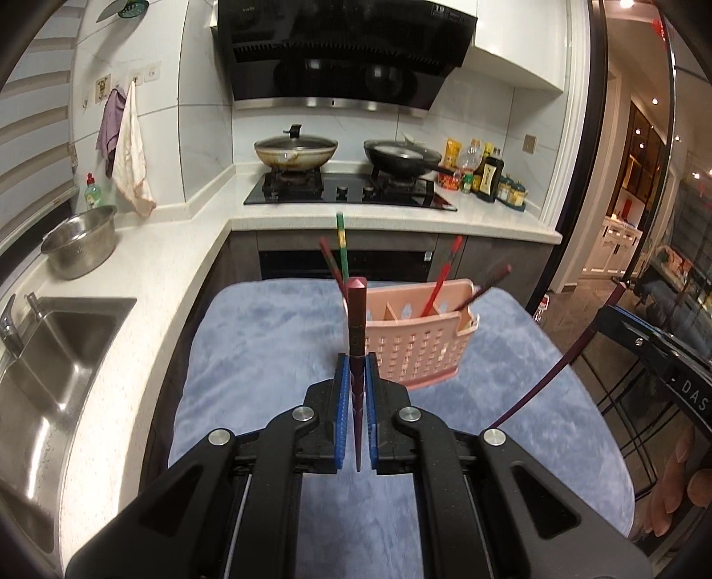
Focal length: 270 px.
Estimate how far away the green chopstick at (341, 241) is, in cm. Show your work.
True size: about 8.3 cm
Endpoints: (339, 212), (346, 282)
Size in pixels = sqrt((346 - 339)^2 + (282 - 212)^2) = 70 px
Depth = focal length * true size / size in pixels = 270 * 8.3 / 70 = 32.0 cm
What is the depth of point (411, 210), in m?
0.90
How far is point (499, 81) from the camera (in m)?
1.02
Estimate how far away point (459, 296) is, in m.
0.39
